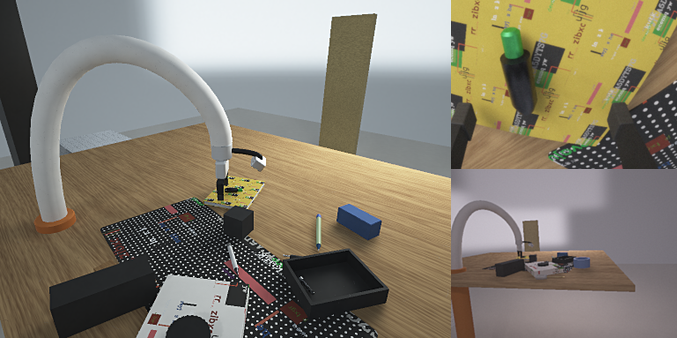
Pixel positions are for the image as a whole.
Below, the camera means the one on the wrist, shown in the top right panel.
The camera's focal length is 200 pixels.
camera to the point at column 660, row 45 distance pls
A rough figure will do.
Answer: That's 10 centimeters.
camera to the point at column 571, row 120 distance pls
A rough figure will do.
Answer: That's 14 centimeters.
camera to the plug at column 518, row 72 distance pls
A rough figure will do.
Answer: That's 9 centimeters.
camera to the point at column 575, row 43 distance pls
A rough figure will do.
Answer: That's 10 centimeters.
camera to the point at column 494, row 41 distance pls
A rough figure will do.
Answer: That's 10 centimeters.
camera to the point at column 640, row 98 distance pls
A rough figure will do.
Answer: That's 15 centimeters.
